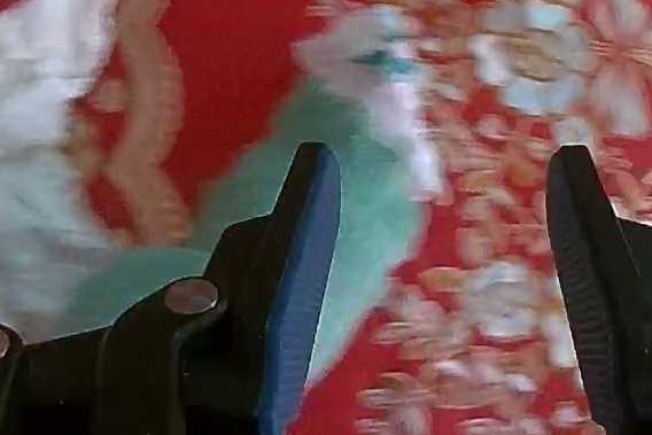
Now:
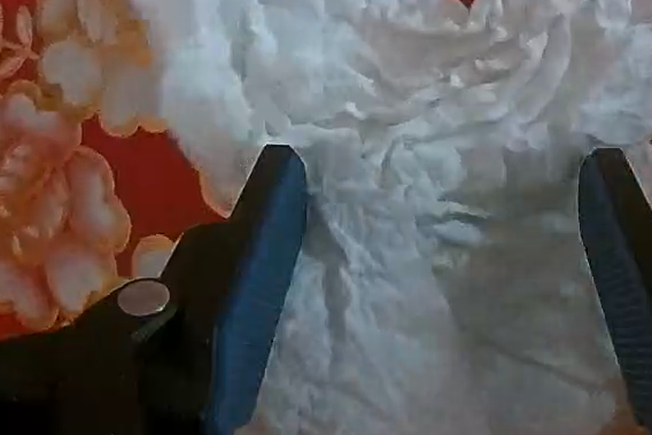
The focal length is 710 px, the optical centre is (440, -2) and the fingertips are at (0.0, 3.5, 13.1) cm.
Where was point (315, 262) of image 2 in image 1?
out of view
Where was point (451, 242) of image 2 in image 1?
out of view
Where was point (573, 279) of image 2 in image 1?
out of view
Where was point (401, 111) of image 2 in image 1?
out of view
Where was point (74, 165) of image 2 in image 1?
out of view
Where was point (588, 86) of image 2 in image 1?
[22, 99]
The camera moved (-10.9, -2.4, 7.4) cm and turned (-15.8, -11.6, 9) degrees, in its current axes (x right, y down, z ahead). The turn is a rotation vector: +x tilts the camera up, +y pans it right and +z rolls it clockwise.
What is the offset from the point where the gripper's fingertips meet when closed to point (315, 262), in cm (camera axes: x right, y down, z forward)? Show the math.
In image 1: out of view, so can't triangulate
Estimated depth ≈ 11.7 cm
Right of the camera ≈ -2.2 cm
Down from the camera ≈ 4.6 cm
From the fingertips = (right, down, depth) - fingertips = (-2.2, 4.6, 11.7) - (0.0, 3.5, 13.1) = (-2.2, 1.1, -1.4) cm
Between the fingers? maybe
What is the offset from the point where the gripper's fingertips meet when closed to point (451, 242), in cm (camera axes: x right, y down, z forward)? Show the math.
In image 1: out of view, so can't triangulate
Estimated depth ≈ 12.2 cm
Right of the camera ≈ 0.2 cm
Down from the camera ≈ 4.4 cm
From the fingertips = (right, down, depth) - fingertips = (0.2, 4.4, 12.2) - (0.0, 3.5, 13.1) = (0.2, 0.9, -0.9) cm
Between the fingers? yes
